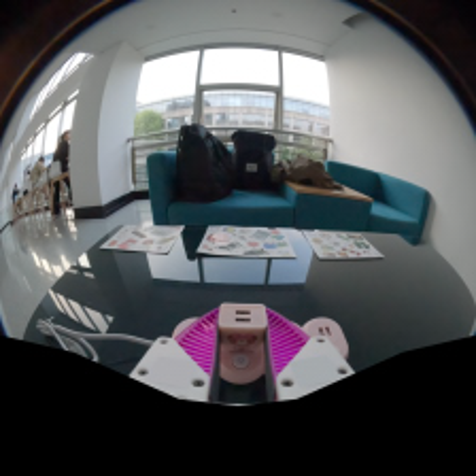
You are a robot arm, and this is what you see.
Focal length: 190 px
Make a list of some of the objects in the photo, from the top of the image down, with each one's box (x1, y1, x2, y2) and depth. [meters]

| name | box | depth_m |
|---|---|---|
| black backpack | [176, 123, 234, 202] | 0.810 |
| black backpack | [232, 130, 276, 189] | 1.142 |
| teal sofa | [147, 151, 372, 232] | 0.833 |
| white sticker sheet | [198, 225, 295, 257] | 0.448 |
| white sticker sheet | [100, 225, 183, 255] | 0.440 |
| white sticker sheet | [304, 230, 382, 259] | 0.434 |

